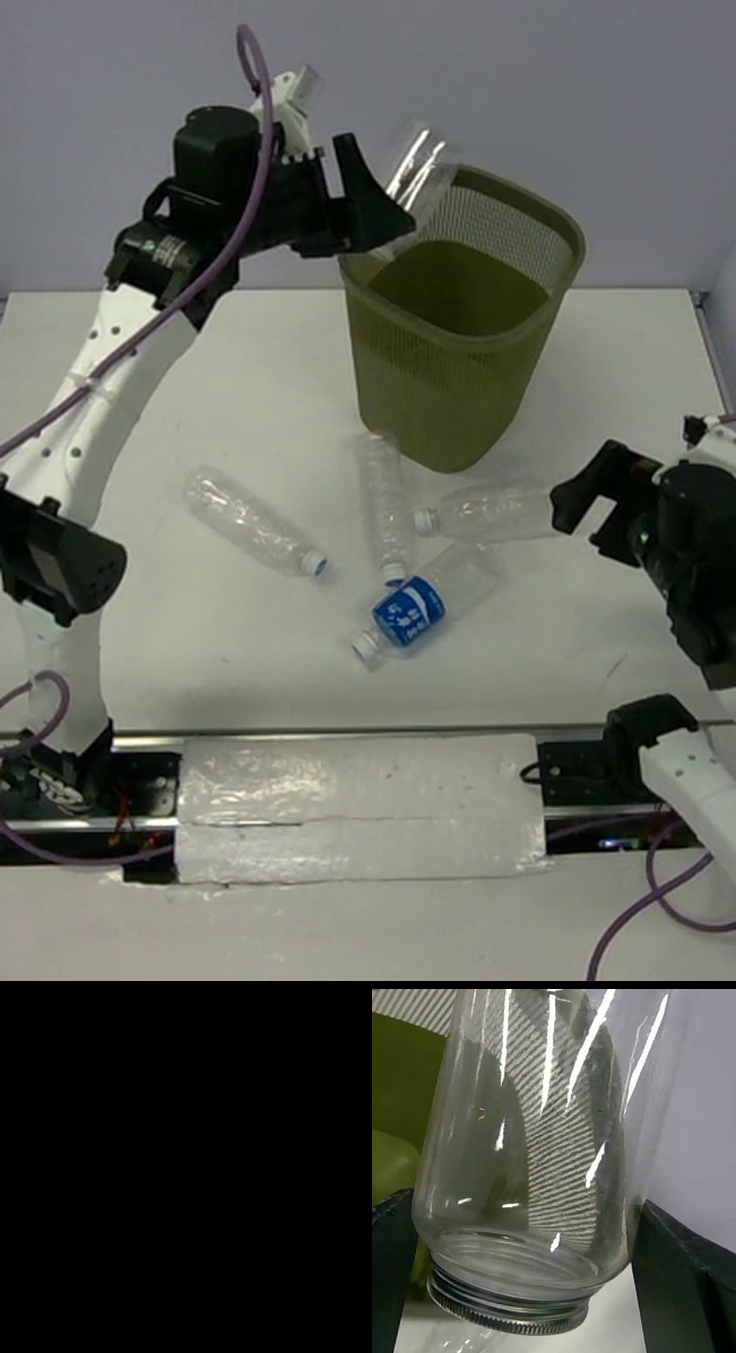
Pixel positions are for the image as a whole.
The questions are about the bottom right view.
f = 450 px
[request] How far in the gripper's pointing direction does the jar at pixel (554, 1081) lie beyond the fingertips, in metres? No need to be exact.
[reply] 0.03 metres.
